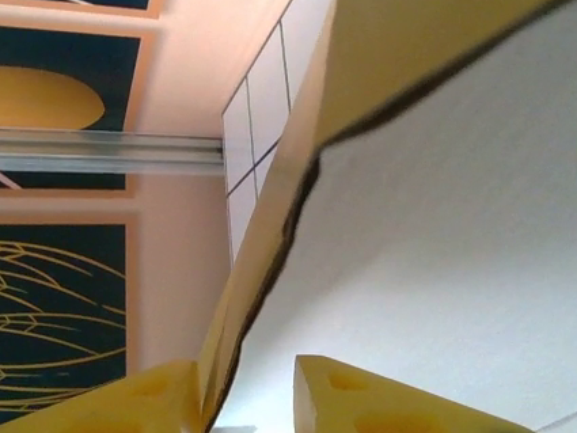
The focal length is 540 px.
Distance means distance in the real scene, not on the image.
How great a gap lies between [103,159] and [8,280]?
0.183m

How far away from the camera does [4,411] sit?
0.570 metres

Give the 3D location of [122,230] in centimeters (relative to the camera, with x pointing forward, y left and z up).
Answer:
(65.9, 20.9, -1.7)

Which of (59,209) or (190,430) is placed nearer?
(190,430)

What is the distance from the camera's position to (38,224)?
24.65 inches

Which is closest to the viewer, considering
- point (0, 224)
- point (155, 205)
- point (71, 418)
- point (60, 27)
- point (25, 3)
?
point (71, 418)

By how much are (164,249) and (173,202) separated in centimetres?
6.2

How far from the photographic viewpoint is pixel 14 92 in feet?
1.721

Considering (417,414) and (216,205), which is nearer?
(417,414)

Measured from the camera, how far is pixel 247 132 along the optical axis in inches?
21.13

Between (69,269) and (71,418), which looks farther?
(69,269)

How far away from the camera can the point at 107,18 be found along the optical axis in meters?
0.422

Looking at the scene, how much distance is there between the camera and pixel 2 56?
45.6 cm

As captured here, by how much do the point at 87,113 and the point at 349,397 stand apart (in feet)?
1.915

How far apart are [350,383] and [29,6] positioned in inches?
16.62

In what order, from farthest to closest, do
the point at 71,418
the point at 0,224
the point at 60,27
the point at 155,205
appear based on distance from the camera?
the point at 155,205 → the point at 0,224 → the point at 60,27 → the point at 71,418

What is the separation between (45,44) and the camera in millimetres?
448

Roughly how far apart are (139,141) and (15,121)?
0.487ft

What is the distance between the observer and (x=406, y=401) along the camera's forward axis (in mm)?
76

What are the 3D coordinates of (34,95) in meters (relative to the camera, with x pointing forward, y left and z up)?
(0.536, 0.268, 0.127)

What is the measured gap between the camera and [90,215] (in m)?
0.650

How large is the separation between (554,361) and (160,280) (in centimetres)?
53.3

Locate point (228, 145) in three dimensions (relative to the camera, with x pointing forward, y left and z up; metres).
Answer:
(0.602, 0.068, 0.080)
